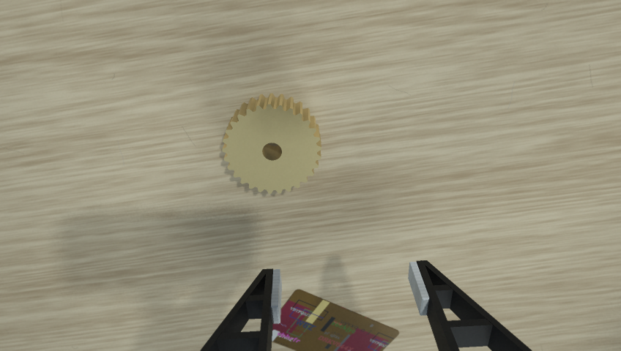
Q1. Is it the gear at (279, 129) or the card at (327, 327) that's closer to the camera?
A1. The gear.

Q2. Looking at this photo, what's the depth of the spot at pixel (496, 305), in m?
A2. Approximately 0.287 m.

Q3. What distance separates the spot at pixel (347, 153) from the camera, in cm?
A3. Approximately 22.8 cm.

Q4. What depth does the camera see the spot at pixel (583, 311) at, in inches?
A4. Approximately 11.5 in.

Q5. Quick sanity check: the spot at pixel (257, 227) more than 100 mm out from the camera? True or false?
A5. True.

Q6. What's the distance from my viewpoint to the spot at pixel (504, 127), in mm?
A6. Approximately 223 mm.

